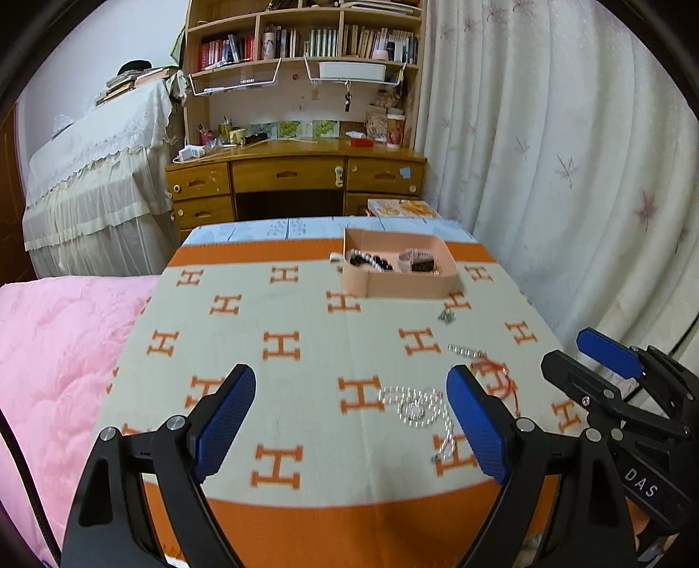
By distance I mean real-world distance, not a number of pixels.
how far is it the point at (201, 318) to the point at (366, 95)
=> 148.7 cm.
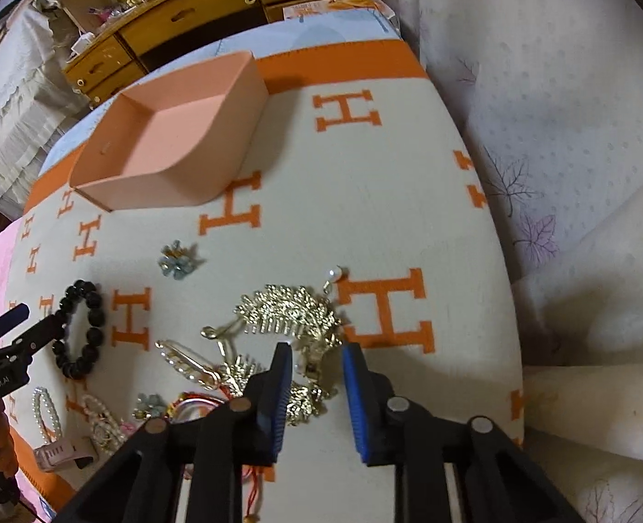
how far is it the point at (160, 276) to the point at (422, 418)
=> 17.7 cm.
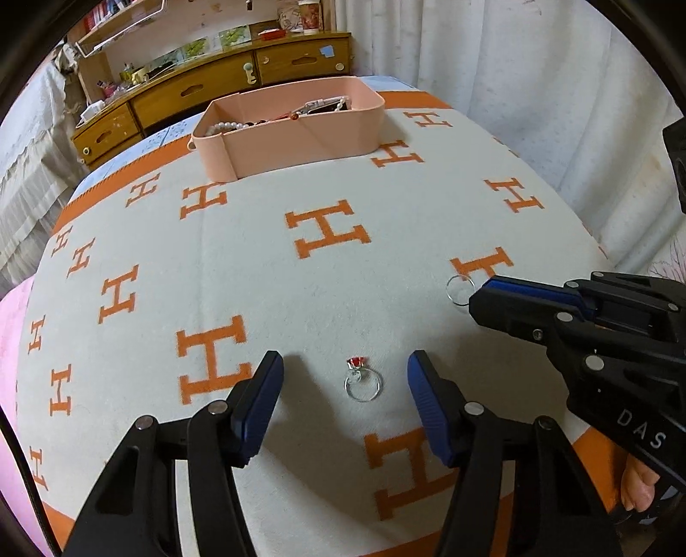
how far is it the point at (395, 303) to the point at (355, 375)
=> 4.5 cm.
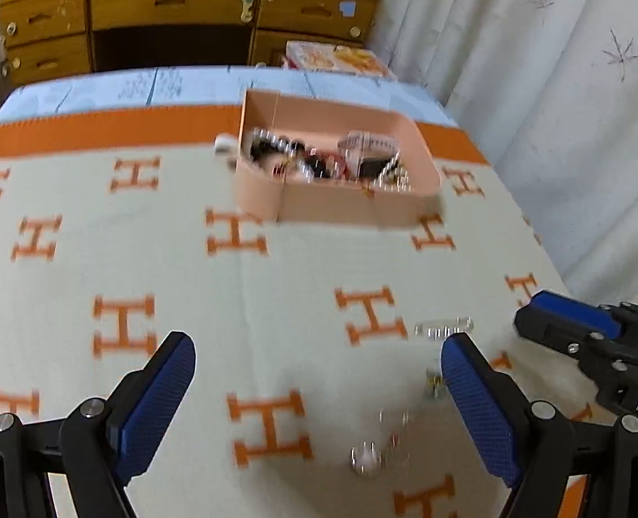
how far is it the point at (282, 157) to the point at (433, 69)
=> 57.3 cm.
